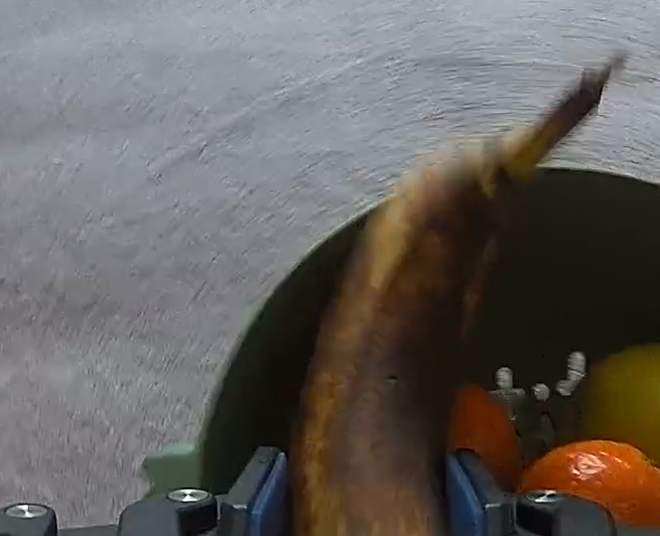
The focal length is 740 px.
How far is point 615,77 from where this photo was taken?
37.7 cm

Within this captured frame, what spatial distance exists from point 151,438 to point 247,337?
0.085 m

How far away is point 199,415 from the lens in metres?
0.252

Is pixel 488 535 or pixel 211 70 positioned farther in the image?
pixel 211 70

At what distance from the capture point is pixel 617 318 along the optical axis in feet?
0.778

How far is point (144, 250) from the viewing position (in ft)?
0.981

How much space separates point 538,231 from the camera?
0.227 m

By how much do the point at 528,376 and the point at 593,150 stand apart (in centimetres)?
14.5

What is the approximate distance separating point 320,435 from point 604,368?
0.364ft

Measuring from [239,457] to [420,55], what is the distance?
27.7 centimetres

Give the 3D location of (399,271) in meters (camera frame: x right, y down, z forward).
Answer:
(0.015, 0.001, 0.155)

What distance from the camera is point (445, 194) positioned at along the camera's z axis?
163 mm

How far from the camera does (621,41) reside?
1.312 ft

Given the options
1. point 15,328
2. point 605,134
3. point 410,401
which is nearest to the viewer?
point 410,401

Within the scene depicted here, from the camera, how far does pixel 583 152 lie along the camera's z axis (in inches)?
13.27

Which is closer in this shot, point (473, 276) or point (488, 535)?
point (488, 535)

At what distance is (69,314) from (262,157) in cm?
11.3

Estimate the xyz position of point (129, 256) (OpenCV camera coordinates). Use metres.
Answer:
(-0.082, -0.005, 0.297)

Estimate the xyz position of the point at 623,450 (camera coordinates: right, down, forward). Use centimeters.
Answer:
(7.5, 4.7, 17.6)

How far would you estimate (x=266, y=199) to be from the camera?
1.041 ft

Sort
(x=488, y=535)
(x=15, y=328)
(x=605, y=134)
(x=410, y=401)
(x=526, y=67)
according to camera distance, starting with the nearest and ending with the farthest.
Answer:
1. (x=488, y=535)
2. (x=410, y=401)
3. (x=15, y=328)
4. (x=605, y=134)
5. (x=526, y=67)

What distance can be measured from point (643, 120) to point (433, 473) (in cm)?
28.5

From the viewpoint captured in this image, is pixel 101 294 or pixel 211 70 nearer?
pixel 101 294
